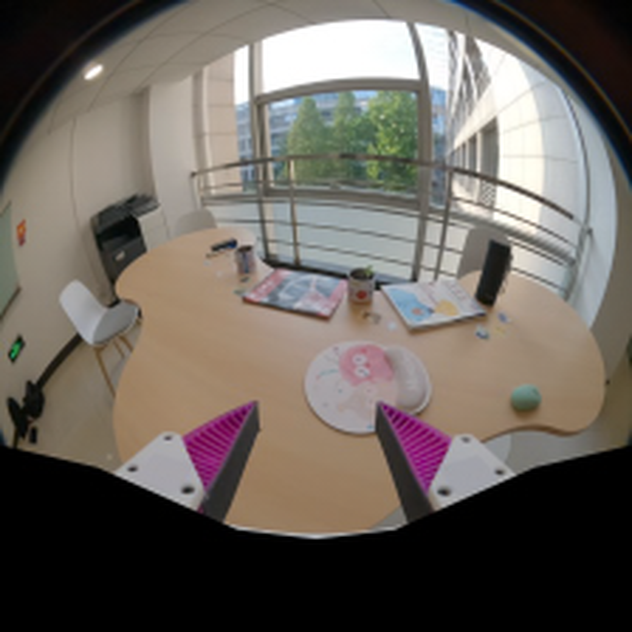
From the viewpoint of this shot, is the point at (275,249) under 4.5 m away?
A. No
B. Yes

B.

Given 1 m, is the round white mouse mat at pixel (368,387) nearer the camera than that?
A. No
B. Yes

B.

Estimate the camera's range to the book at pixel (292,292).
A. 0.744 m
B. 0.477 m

A.

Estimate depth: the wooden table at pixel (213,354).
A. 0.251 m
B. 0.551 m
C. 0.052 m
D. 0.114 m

B.

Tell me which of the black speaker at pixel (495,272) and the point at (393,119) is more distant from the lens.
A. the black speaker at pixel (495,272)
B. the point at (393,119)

B.

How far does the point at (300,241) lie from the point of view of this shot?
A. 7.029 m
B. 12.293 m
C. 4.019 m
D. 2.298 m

D.

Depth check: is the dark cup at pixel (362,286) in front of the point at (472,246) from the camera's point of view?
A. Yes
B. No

A.

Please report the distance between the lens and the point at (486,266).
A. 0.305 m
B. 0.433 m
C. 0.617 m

C.

